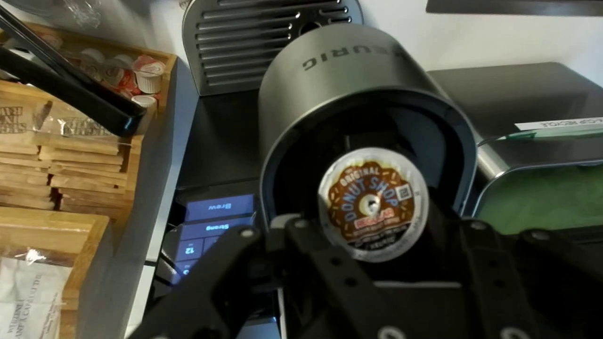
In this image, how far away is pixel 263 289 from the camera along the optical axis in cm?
11.8

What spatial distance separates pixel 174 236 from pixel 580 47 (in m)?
0.571

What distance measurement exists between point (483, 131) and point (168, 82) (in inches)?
13.47

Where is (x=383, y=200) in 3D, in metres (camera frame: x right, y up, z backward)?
(0.035, -0.013, -0.154)

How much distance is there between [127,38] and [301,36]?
0.918ft

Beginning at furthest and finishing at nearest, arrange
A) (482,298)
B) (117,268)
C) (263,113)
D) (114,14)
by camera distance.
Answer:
(114,14) → (117,268) → (263,113) → (482,298)

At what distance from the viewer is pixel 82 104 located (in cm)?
25.9

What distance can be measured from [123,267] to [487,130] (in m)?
0.362

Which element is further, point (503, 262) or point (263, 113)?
point (263, 113)

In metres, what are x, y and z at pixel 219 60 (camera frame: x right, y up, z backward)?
(-0.094, 0.124, -0.386)

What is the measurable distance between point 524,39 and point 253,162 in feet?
1.339

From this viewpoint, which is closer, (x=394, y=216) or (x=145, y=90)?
(x=394, y=216)

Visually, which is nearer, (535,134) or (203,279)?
(203,279)

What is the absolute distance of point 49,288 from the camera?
0.214 meters

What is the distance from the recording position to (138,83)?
394mm

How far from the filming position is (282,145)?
0.165 metres

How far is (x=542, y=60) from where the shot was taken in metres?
0.486

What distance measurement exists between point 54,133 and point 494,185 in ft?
1.259

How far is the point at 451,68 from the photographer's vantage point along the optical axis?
0.478 metres

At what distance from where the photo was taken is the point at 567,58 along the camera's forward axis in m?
0.487

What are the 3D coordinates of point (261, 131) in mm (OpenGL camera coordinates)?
(-25, 23, -203)

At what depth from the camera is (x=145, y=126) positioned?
11.51 inches

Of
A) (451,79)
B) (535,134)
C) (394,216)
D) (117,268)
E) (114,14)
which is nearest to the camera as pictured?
(394,216)
